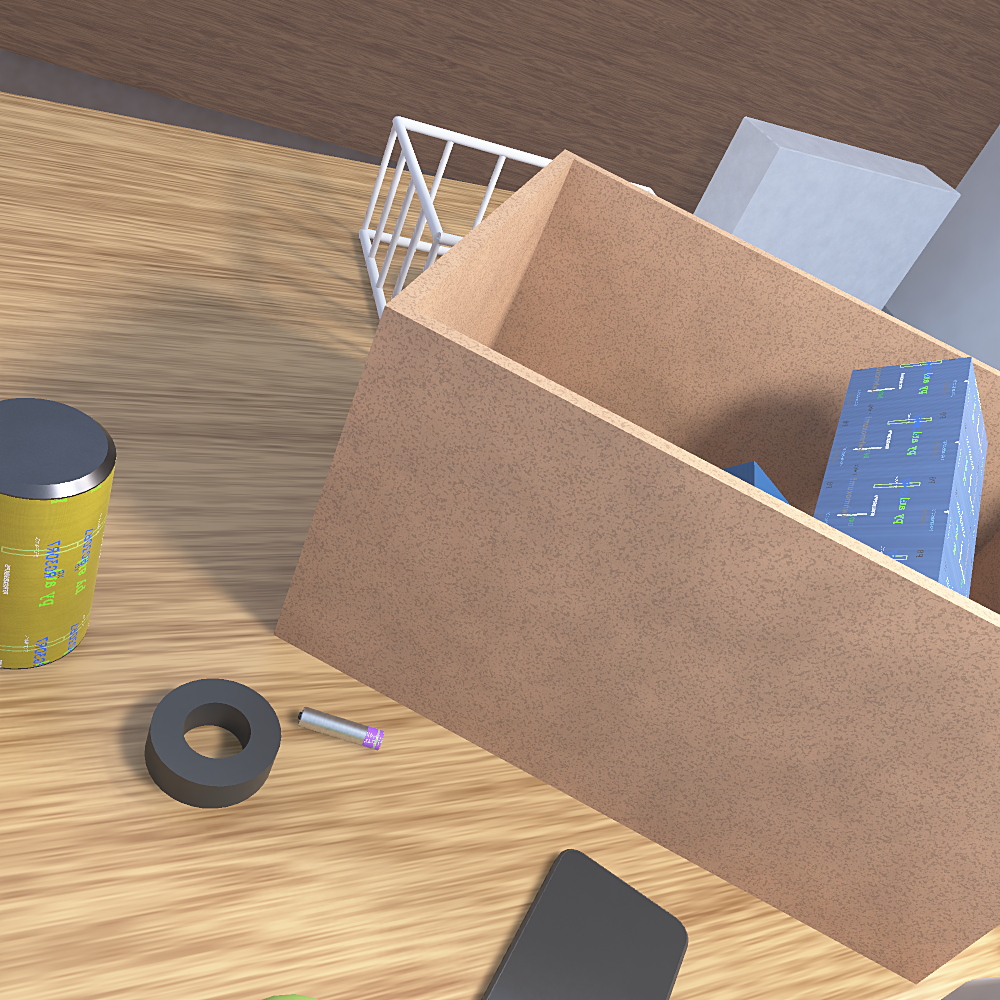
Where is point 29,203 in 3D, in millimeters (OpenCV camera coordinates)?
(-374, -236, 790)

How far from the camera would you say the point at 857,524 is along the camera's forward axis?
0.52 m

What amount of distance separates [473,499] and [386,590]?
8.1 centimetres

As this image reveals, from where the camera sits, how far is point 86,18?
3.03 meters

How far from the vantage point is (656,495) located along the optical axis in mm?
433

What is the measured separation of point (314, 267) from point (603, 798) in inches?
21.48

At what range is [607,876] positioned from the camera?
509mm

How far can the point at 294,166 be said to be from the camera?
1.02 m

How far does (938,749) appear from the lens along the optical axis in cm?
45.5

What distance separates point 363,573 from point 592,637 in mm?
122

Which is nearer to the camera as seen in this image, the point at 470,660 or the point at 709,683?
the point at 709,683

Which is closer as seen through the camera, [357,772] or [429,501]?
[429,501]

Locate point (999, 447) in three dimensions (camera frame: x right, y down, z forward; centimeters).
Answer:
(33.7, -3.5, 67.0)

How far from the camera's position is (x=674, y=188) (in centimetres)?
377.3

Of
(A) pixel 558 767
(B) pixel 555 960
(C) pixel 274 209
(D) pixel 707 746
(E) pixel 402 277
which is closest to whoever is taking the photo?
(B) pixel 555 960

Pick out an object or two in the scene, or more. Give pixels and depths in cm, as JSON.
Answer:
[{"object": "battery", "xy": [340, 728], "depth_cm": 51.6}]

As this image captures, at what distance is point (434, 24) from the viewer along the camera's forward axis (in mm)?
3219

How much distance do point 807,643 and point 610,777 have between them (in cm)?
14.2
